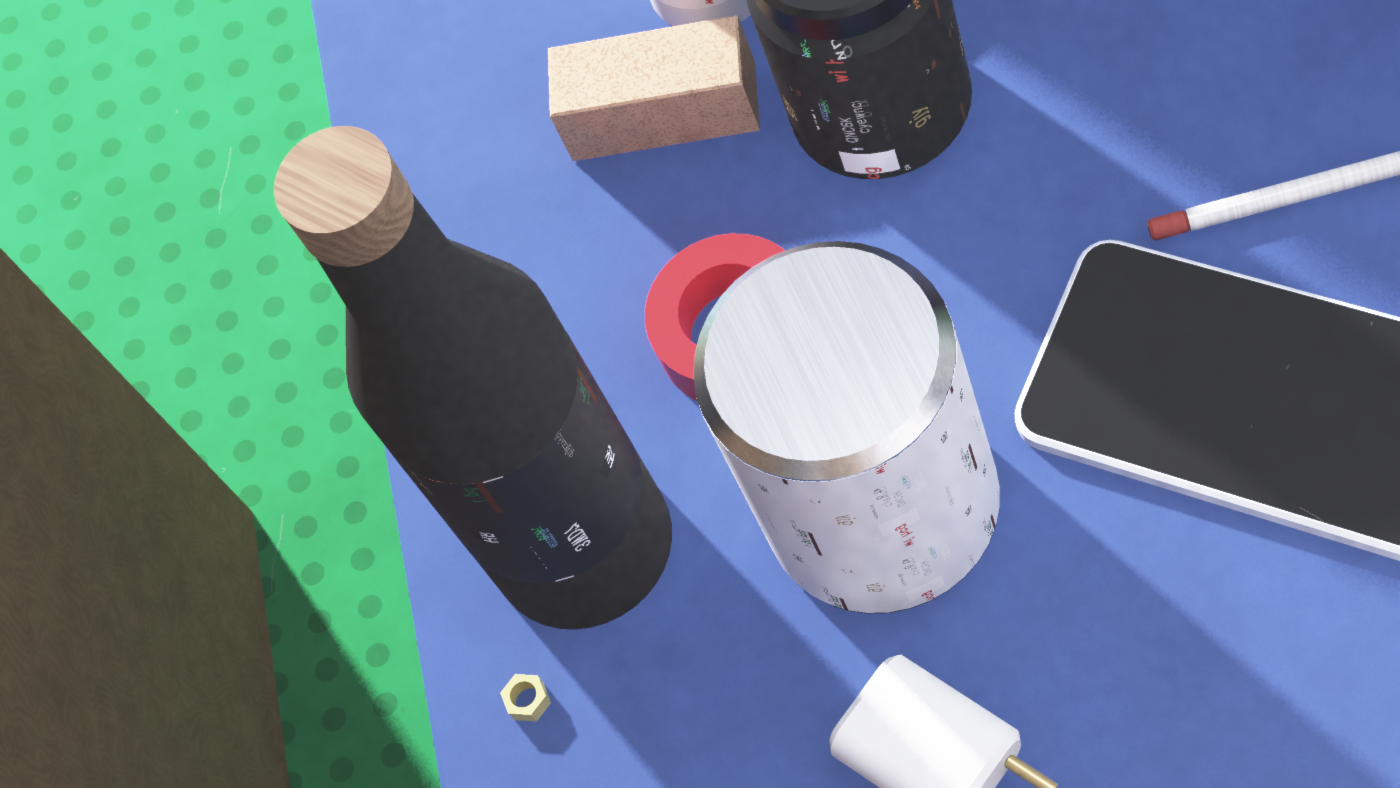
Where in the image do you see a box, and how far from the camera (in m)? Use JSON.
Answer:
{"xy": [653, 88], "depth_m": 0.859}

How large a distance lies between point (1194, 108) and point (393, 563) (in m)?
0.785

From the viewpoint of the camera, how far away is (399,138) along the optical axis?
2.989 feet

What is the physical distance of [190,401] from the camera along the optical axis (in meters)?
1.606

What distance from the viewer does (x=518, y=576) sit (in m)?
0.775

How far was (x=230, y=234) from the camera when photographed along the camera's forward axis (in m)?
1.654

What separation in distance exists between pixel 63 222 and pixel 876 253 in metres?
1.075

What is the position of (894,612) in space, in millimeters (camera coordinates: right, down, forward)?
(60, 67, 792)

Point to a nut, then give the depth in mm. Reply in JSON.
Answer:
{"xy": [518, 687], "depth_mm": 805}

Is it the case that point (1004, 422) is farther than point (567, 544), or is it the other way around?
point (1004, 422)

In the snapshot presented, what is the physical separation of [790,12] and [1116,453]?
16.7 cm

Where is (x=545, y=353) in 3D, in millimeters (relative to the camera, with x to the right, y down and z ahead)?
(-42, -11, 695)

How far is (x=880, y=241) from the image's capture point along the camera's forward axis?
0.850 meters

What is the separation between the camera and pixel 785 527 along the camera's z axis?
0.742 metres

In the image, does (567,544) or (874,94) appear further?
(874,94)

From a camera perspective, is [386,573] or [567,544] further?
[386,573]

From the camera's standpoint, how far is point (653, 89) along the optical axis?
2.817 feet

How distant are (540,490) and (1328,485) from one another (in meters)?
0.237

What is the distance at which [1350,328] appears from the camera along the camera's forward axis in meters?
0.790
